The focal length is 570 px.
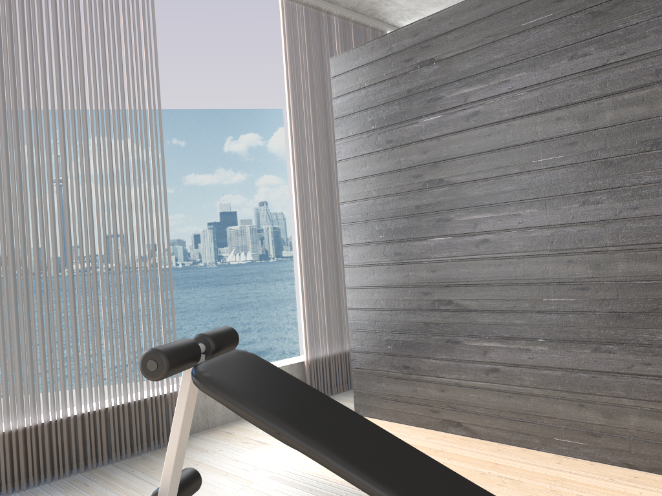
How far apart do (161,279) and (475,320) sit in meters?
1.66

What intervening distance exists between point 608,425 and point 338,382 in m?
1.95

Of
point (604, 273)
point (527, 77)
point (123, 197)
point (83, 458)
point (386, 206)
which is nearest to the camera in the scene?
point (604, 273)

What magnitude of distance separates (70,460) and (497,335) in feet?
6.97

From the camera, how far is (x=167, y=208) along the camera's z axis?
10.3 feet

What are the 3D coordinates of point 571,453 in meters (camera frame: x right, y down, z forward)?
(1.05, 0.89, 2.49)

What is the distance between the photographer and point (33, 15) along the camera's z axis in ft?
8.91

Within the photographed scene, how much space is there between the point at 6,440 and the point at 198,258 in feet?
97.6

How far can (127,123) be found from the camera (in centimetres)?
3101

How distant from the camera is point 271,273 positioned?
32.7 meters

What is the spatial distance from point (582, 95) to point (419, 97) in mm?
848

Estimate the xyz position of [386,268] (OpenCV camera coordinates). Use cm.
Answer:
(31, 11, 319)

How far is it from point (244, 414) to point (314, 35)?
10.7ft

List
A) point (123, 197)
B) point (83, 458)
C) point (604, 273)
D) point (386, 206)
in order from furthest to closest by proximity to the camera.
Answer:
point (386, 206), point (123, 197), point (83, 458), point (604, 273)

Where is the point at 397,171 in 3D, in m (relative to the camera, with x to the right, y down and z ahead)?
(0.36, -0.42, 3.12)

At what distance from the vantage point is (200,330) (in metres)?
31.6

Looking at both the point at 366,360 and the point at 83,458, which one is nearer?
the point at 83,458

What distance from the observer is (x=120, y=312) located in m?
2.92

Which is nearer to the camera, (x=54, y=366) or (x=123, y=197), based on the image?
(x=54, y=366)

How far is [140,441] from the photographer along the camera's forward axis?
117 inches

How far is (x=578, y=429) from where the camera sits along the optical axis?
2469 millimetres

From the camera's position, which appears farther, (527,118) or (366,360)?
(366,360)

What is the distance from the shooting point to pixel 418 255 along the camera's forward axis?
3.03m
